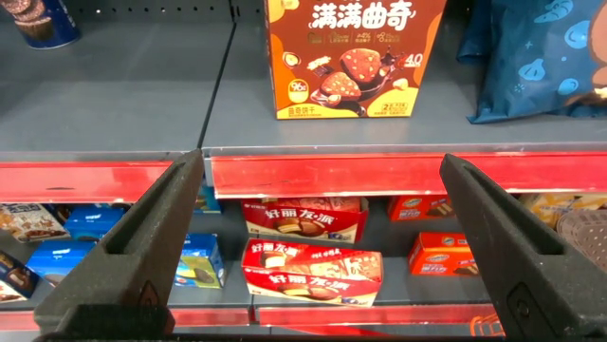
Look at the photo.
> From the camera, how far is point x=173, y=217?
Around 9.2 cm
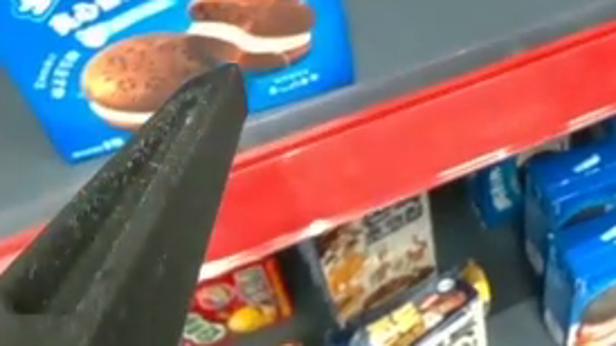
> From the camera, how far is point x=133, y=192?
Around 10.4 cm
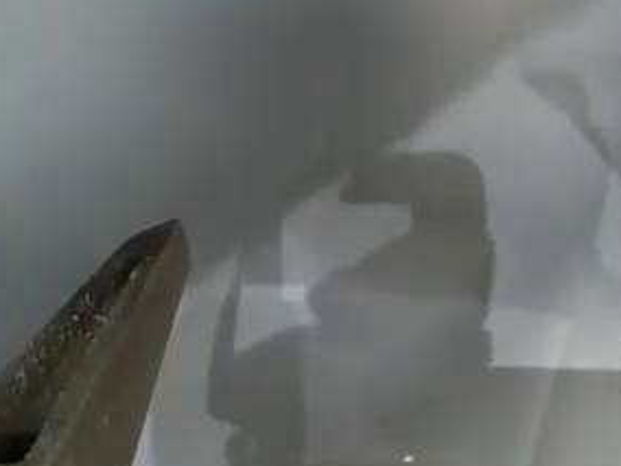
> From the camera, how far is point x=519, y=274?
Around 16.6 cm
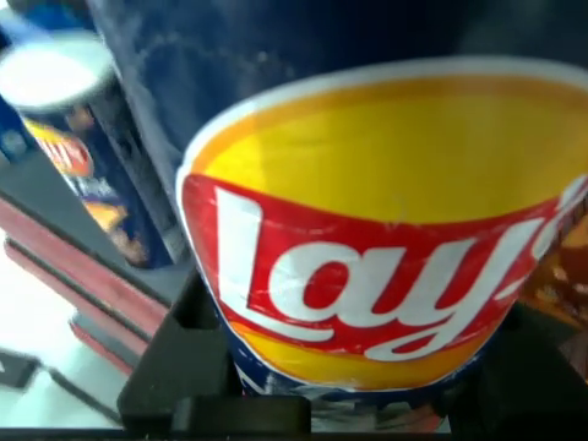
> From the camera, how far is point x=115, y=233?
Around 35.3 cm
